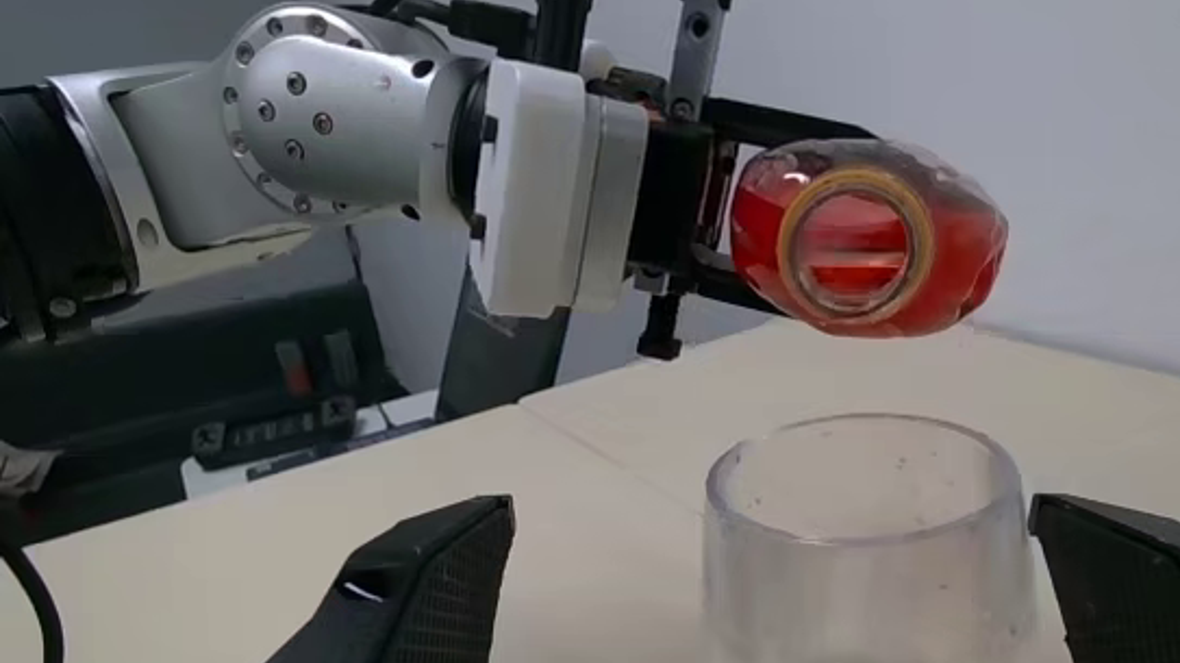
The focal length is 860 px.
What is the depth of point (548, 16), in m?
0.196
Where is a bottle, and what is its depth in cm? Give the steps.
Location: (865, 238)
Edge pixels: (733, 238), (1005, 238)
Span in the image = 1005 - 733 = 272 px
Actual span: about 6.1 cm
Depth = focal length * actual span / span in the image = 860 * 6.1 / 272 = 19.3 cm
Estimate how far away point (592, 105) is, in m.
0.177
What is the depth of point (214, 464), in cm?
104.0
